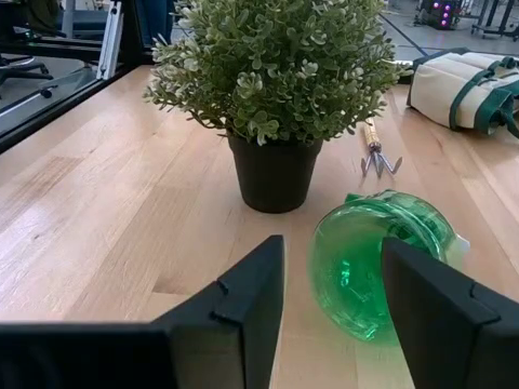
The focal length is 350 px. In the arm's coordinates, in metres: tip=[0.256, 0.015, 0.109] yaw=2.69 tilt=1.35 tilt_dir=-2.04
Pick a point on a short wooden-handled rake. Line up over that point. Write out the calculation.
Short wooden-handled rake: at (376, 152)
Where the gripper would land: below the picture
Error right in the picture ≈ 0.086 m
Error up in the picture ≈ 0.312 m
Picture right, in the arm's axes = (cos(yaw), sin(yaw)) = (cos(2.69), sin(2.69)) = (-0.900, 0.436)
Picture up, in the arm's axes = (-sin(yaw), cos(yaw)) = (-0.436, -0.900)
Move = error right × picture right + error up × picture up = 0.086 × (-0.900, 0.436) + 0.312 × (-0.436, -0.900) = (-0.213, -0.243) m
Target = tip + move = (0.256, 0.015) + (-0.213, -0.243) = (0.043, -0.228) m
Length of the move = √((-0.213)² + (-0.243)²) = 0.323 m
Already lined up (within 0.02 m)? 0.323 ≥ 0.02, so no
